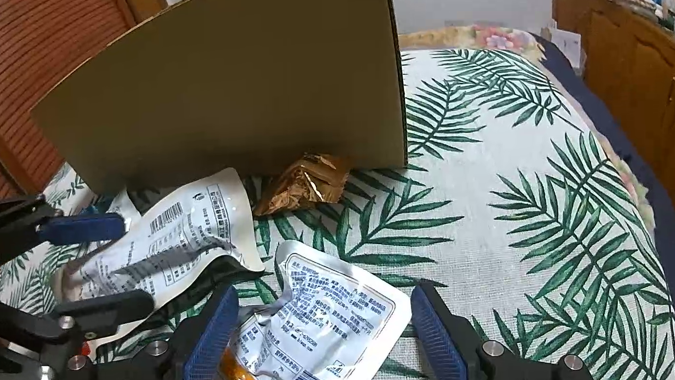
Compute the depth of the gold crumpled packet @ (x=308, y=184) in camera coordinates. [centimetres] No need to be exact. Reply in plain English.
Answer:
The camera sees the gold crumpled packet @ (x=308, y=184) at a depth of 15 centimetres.
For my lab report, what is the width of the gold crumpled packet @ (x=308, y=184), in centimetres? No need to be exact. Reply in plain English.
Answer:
To fit around the gold crumpled packet @ (x=308, y=184), the fingers should spread 3 centimetres.
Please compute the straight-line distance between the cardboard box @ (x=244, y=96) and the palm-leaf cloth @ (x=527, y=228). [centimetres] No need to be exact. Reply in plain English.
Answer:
As the crow flies, the cardboard box @ (x=244, y=96) to the palm-leaf cloth @ (x=527, y=228) is 16 centimetres.
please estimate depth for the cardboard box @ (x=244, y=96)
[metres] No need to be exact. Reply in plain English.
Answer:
The distance from the camera to the cardboard box @ (x=244, y=96) is 0.15 metres.
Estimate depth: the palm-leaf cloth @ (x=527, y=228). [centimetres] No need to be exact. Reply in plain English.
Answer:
The camera sees the palm-leaf cloth @ (x=527, y=228) at a depth of 13 centimetres.
